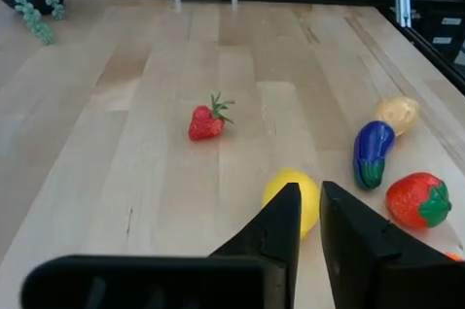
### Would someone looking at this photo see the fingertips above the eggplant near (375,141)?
No

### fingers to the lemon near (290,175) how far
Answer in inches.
4.9 in

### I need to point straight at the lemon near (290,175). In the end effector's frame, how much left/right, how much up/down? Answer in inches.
Left by 0.1 in, down by 1.8 in

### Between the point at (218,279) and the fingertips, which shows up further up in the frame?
The fingertips

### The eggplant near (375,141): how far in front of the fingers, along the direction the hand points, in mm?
173 mm

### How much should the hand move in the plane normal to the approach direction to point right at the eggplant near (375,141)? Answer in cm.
Right by 7.6 cm, down by 4.1 cm

